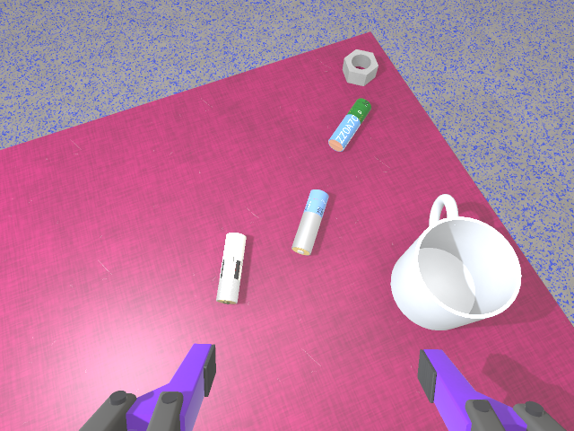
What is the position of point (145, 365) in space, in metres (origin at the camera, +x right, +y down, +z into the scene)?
(-0.135, 0.144, 0.366)

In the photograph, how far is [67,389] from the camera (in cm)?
35.8

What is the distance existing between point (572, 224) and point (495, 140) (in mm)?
380

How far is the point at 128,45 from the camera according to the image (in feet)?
5.256

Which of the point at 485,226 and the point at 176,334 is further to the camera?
the point at 176,334

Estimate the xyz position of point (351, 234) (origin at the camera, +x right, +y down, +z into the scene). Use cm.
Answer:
(7.0, 2.1, 41.7)

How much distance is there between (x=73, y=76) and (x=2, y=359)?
1481mm

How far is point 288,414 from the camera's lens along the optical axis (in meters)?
0.349

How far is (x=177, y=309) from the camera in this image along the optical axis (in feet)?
1.268

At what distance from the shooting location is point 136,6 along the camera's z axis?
1692mm

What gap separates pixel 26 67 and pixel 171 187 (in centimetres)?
156.0

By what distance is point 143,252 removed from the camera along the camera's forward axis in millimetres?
410

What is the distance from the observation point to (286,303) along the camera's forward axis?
0.388m

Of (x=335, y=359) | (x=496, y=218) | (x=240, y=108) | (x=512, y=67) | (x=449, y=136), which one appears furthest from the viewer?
(x=512, y=67)

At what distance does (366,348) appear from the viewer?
37.0 cm

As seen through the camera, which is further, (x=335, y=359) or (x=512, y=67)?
(x=512, y=67)

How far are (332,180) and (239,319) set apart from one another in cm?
18.7
